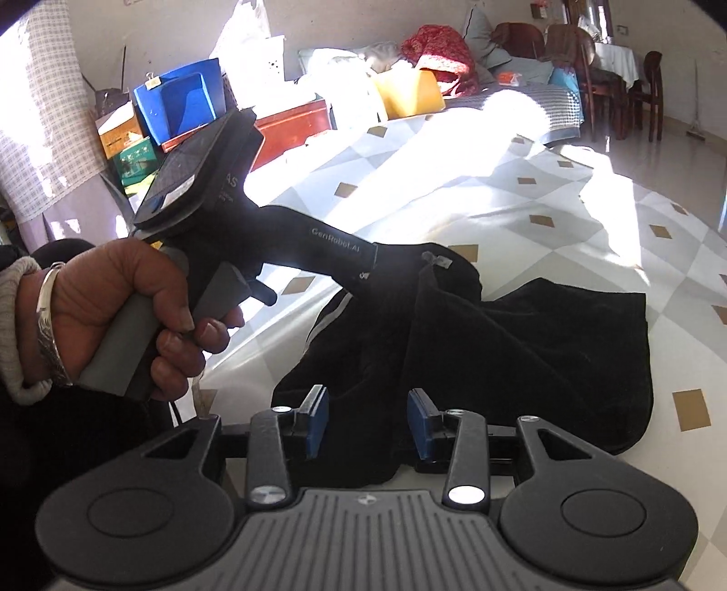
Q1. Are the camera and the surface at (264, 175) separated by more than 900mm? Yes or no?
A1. No

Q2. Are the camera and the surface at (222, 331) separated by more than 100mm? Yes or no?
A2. Yes

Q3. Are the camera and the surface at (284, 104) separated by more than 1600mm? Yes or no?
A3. No

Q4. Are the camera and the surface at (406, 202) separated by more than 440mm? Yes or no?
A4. Yes

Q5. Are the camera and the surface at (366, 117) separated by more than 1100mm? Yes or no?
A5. No

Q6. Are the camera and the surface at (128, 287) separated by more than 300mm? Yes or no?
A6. No

